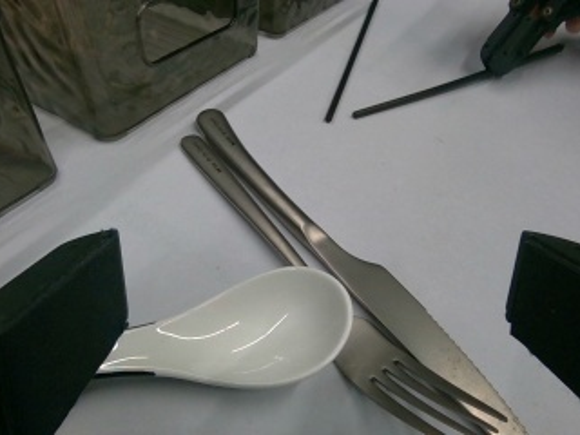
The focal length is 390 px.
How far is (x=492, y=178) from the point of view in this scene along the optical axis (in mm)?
231

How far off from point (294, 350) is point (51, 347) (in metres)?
0.086

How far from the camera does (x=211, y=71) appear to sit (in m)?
0.263

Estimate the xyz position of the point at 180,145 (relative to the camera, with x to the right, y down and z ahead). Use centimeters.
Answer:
(-6.2, -4.1, 22.1)

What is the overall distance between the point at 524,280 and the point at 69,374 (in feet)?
0.280

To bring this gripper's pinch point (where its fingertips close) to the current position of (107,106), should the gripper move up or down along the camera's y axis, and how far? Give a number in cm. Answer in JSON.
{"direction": "up", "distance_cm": 6.6}

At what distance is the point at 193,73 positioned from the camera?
0.809ft

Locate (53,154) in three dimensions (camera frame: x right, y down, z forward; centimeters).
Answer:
(-12.5, -3.3, 20.4)

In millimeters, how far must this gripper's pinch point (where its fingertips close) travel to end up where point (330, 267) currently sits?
60

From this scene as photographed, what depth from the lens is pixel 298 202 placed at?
201mm

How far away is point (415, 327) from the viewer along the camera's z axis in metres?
0.155

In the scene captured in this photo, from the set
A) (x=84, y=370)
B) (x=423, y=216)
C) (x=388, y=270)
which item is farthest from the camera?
(x=423, y=216)

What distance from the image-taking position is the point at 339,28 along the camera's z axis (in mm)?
353

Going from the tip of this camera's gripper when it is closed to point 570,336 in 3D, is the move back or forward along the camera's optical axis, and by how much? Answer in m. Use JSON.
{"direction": "back", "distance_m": 0.046}

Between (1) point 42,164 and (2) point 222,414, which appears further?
(1) point 42,164

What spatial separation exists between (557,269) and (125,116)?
21.0 centimetres

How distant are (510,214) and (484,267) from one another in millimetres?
45

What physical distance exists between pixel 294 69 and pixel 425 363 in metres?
0.226

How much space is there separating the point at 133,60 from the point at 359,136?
0.136 meters

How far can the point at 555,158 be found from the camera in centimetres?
25.2

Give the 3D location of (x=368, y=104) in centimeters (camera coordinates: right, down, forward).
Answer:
(5.4, -7.8, 27.2)

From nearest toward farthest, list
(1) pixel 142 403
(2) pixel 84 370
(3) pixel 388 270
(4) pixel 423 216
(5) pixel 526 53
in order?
1. (2) pixel 84 370
2. (1) pixel 142 403
3. (3) pixel 388 270
4. (4) pixel 423 216
5. (5) pixel 526 53

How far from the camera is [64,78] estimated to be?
0.197m

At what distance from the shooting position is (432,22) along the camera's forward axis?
1.258ft

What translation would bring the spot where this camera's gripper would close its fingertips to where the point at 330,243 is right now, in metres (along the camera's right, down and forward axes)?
(0.012, 0.004, 0.067)

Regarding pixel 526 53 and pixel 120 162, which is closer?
pixel 120 162

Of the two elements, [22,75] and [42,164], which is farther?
[22,75]
